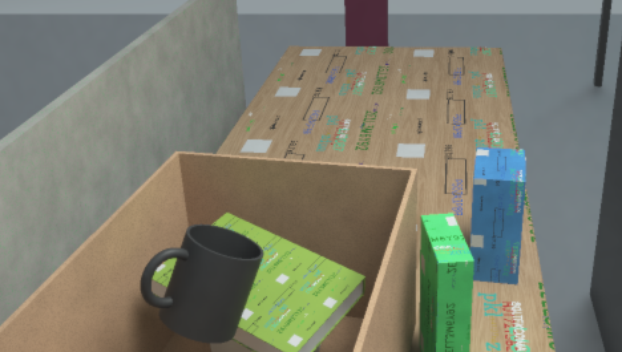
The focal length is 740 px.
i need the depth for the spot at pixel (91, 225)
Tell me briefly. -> From where the picture was taken, the spot at pixel (91, 225) is about 49.3 in away.
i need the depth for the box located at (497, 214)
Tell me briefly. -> From where the picture was taken, the box located at (497, 214) is about 38.1 in away.
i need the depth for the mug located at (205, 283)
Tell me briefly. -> From where the picture was taken, the mug located at (205, 283) is about 27.0 in away.
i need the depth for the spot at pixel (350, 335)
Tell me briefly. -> From where the picture was taken, the spot at pixel (350, 335) is about 36.7 in away.
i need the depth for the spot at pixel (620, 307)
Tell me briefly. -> From where the picture was taken, the spot at pixel (620, 307) is about 73.2 in away.
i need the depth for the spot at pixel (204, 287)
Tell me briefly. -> From where the picture was taken, the spot at pixel (204, 287) is about 27.0 in away.
